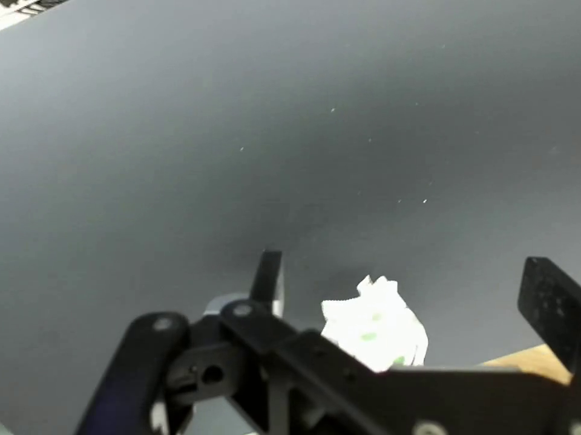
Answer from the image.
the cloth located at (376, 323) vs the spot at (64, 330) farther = spot at (64, 330)
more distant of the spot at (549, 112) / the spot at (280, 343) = spot at (549, 112)
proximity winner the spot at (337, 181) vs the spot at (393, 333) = spot at (393, 333)
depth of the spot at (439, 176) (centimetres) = 57
